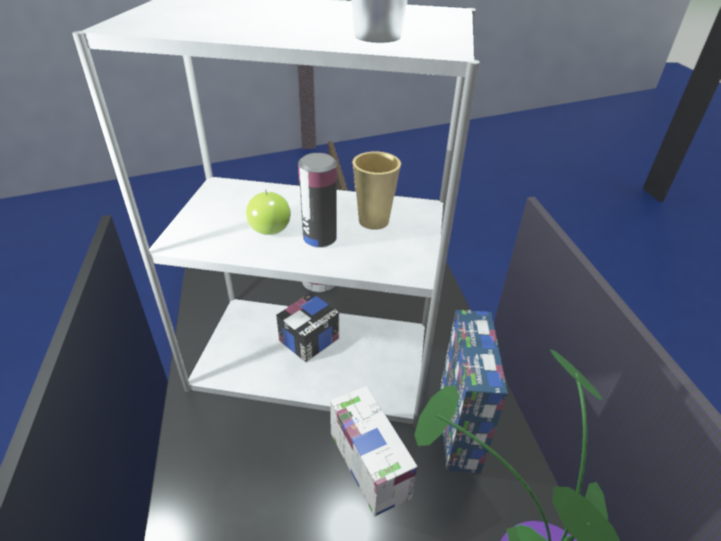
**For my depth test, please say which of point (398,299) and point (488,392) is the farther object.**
point (398,299)

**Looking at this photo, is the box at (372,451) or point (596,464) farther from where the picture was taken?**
point (596,464)

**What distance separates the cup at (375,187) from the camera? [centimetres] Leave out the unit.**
74.4

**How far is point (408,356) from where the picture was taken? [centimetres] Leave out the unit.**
99.6

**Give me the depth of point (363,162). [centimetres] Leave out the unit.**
78.2

